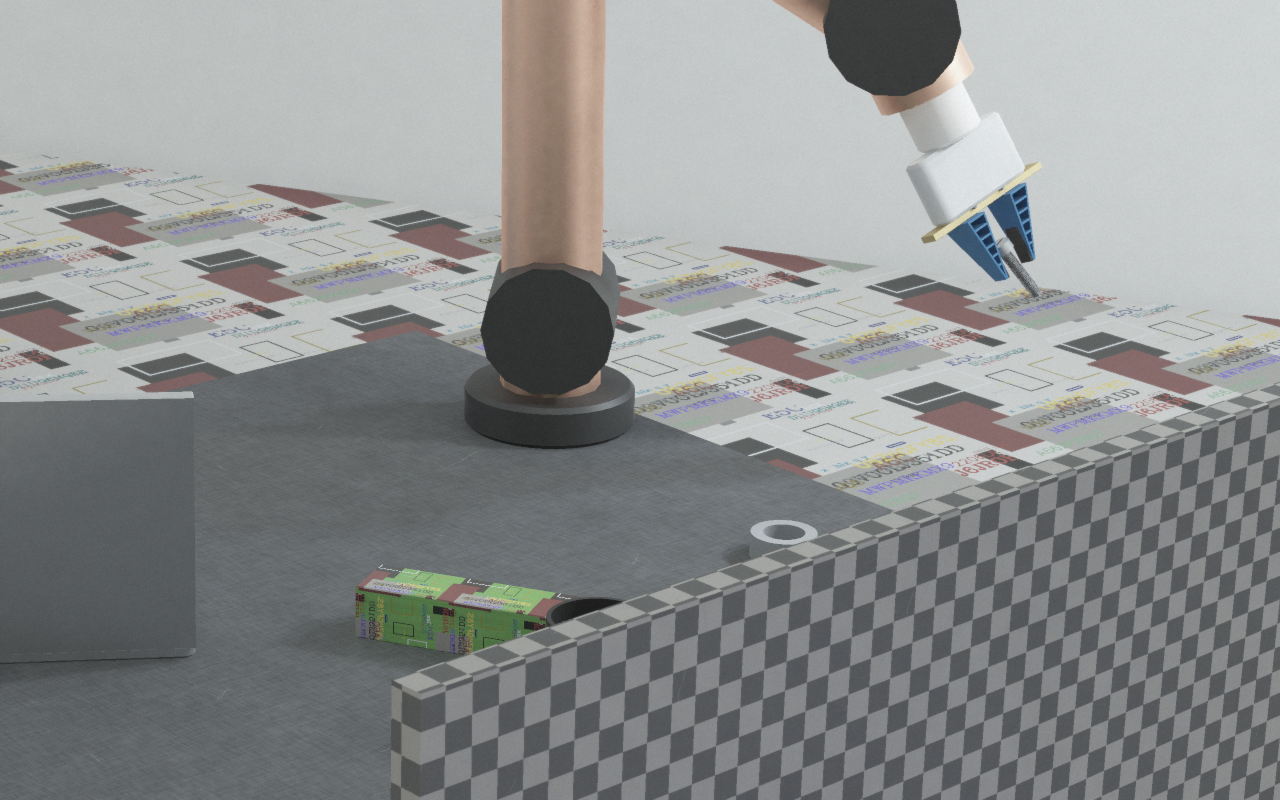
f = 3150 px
Checking: how far is the point at <639, 406> from my camera right now? No need to be exact.
Answer:
Close to 452 centimetres.
What's the straight distance from the bolt @ <1015, 266> over to the point at <679, 210>? No need to be exact.
Answer:
They're about 277 centimetres apart.
Which is nearest the camera out of the point at <548, 5> and the point at <893, 127>?
Answer:
The point at <548, 5>.
Tell me how far into the scene the bolt @ <1015, 266> sits, measured from the camera. No need to be exact.
Answer:
257 centimetres from the camera.
Out of the point at <493, 325> and the point at <679, 210>, which is closer in?
Answer:
I'd say the point at <493, 325>.
the point at <599, 332> or the point at <1220, 375> nearer to camera
Answer:
The closer one is the point at <599, 332>.
